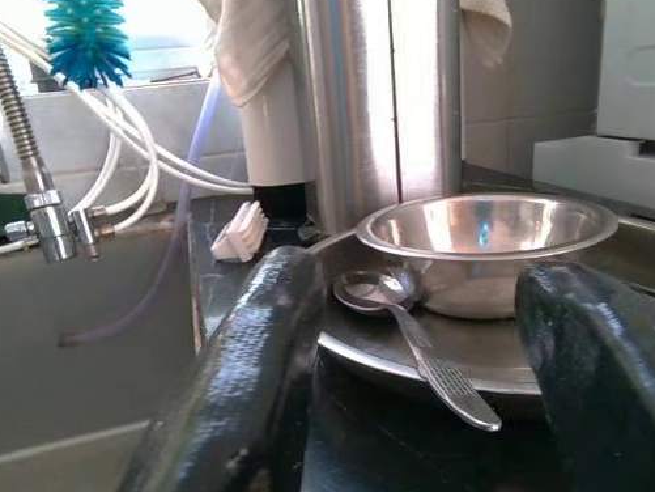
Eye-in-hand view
Prompt: For this image, determine the depth of the point at column 383, row 140. Use meters.
Response: The camera is 0.351 m from the point at column 383, row 140.

Prompt: Is the camera closer to the point at column 212, row 404 than to the point at column 80, row 32? Yes or no?
Response: Yes.

Prompt: What's the camera-distance offset of the point at column 433, row 102 beyond the point at column 483, row 238? Use meters.
Response: Looks like 0.050 m.

Prompt: For this image, determine the depth of the point at column 634, row 104. Use meters.
Response: The depth is 0.470 m.

Prompt: distance from camera to the point at column 226, row 21? Use meters.
Response: Depth: 0.418 m.

